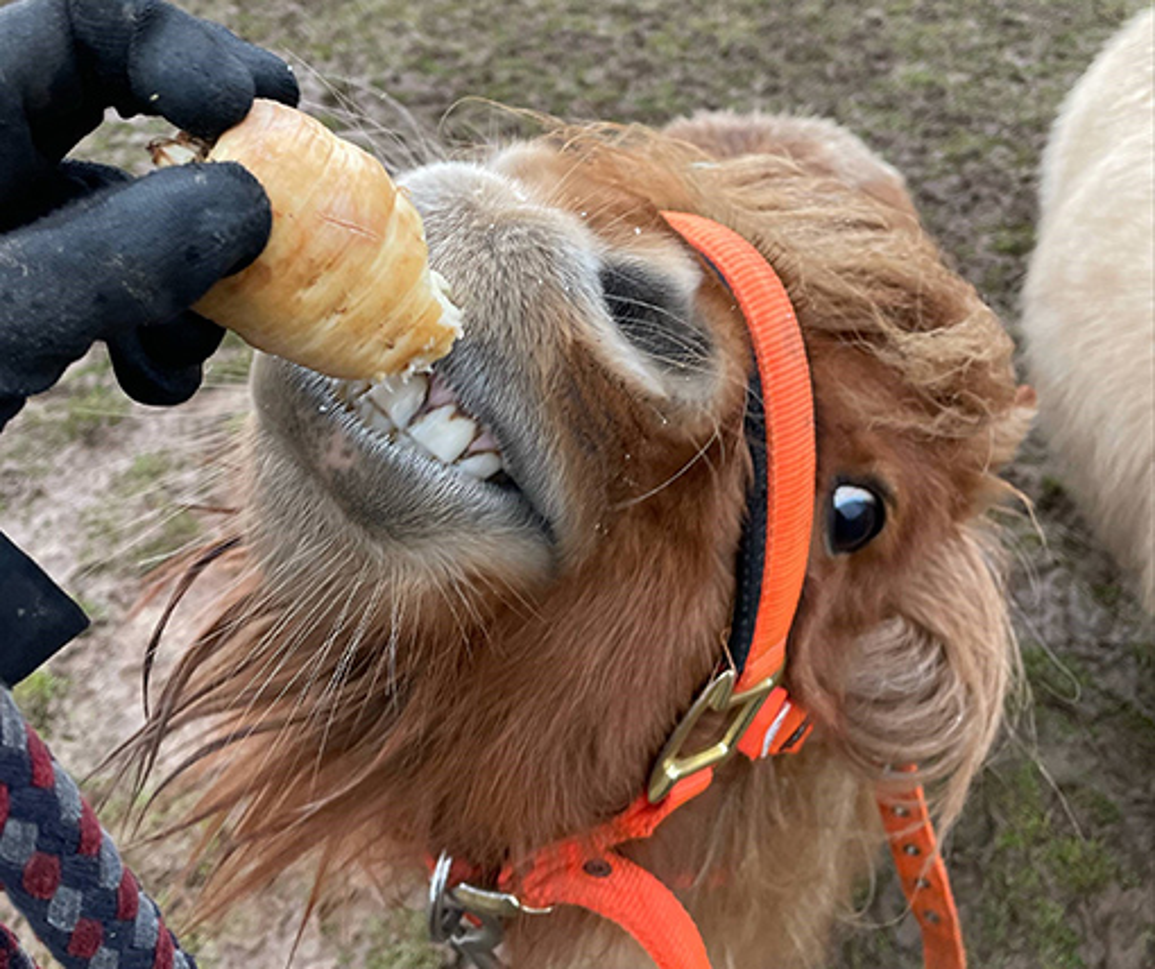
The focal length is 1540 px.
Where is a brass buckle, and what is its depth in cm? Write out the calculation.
Location: (723, 745)
Opposite edges: (648, 795), (777, 671)
Size in the image = √((777 − 648)² + (795 − 671)²) = 179 px
Real size ≈ 5.7 cm
Depth = focal length × real size ÷ size in the image = 1540 × 5.7 ÷ 179 = 49.0 cm
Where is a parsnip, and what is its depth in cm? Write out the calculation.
Location: (331, 256)
Opposite edges: (254, 103), (390, 372)
Size in the image = √((390 − 254)² + (372 − 103)²) = 301 px
Real size ≈ 7.0 cm
Depth = focal length × real size ÷ size in the image = 1540 × 7.0 ÷ 301 = 35.8 cm
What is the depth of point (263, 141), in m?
0.348
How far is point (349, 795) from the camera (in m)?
0.482
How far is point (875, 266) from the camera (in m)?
0.506
